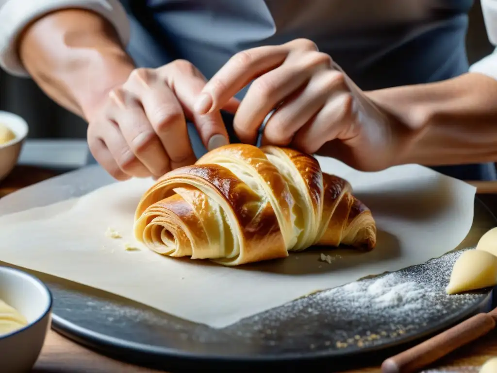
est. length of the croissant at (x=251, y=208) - 14 cm.
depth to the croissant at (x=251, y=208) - 57 cm.
